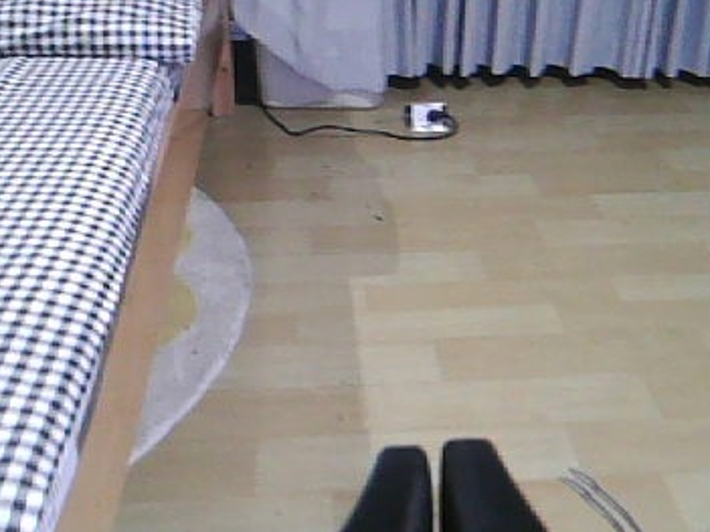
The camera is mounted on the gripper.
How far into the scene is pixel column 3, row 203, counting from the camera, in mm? The camera is 1152 mm from pixel column 3, row 203.
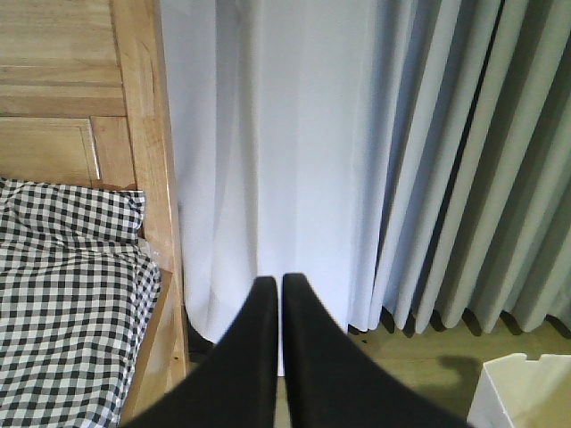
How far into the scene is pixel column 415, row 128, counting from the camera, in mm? The camera is 1007 mm from pixel column 415, row 128.
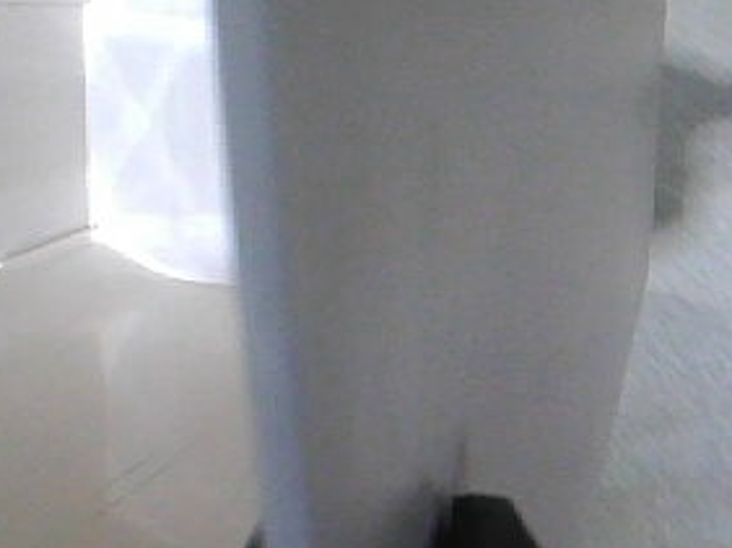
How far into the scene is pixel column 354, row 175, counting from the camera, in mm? The camera is 76 mm from pixel column 354, row 175.
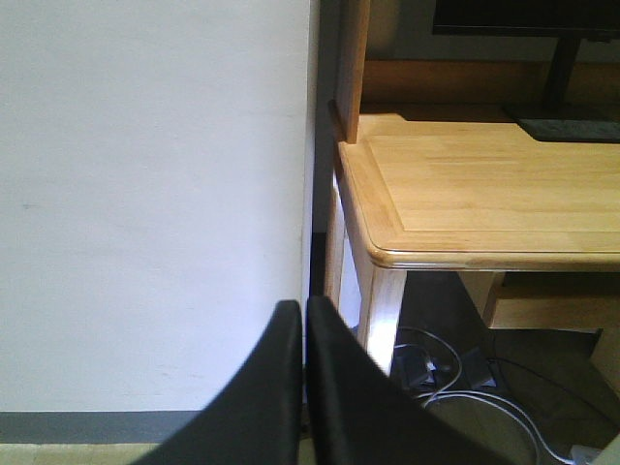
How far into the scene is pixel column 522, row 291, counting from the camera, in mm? The camera is 540 mm from pixel column 522, row 291.
